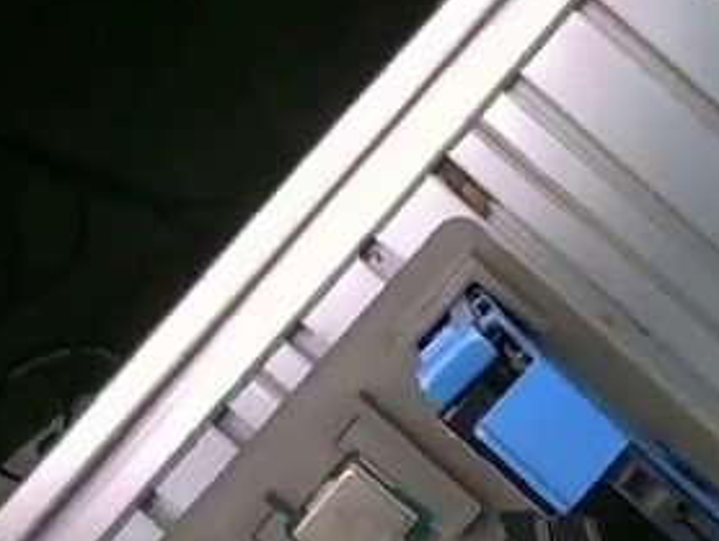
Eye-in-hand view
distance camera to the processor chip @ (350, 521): 36.0 centimeters
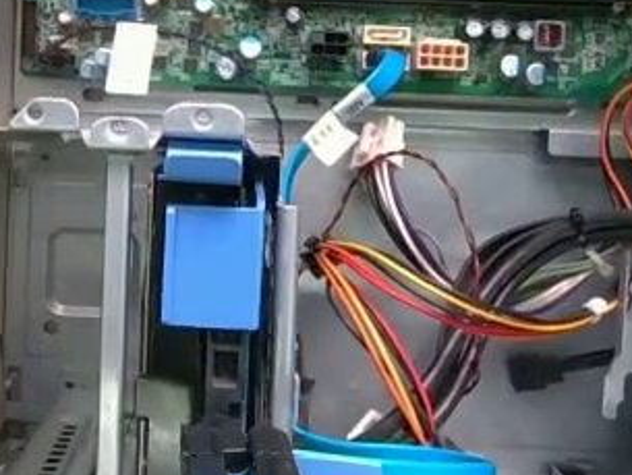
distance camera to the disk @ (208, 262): 17.5 centimeters
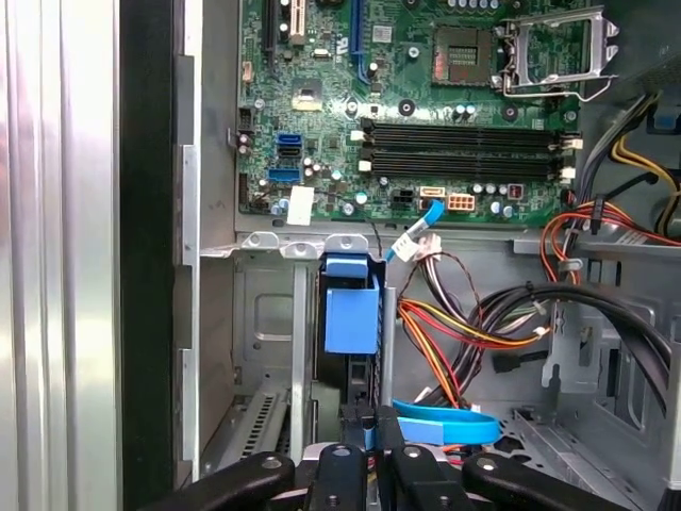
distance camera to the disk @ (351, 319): 16.9 centimeters
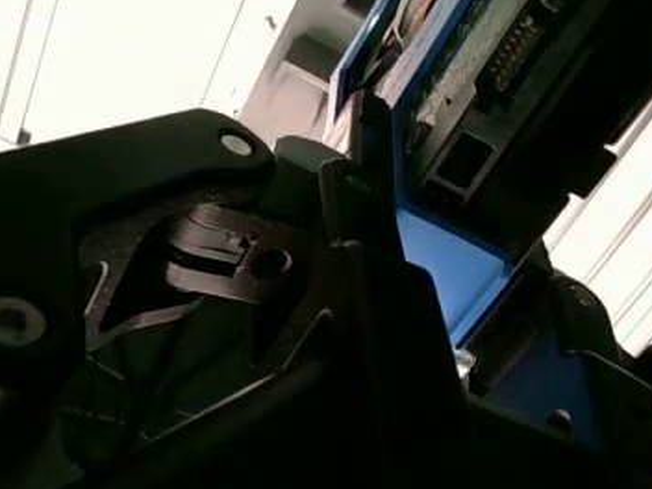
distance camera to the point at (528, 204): 13.2 centimeters
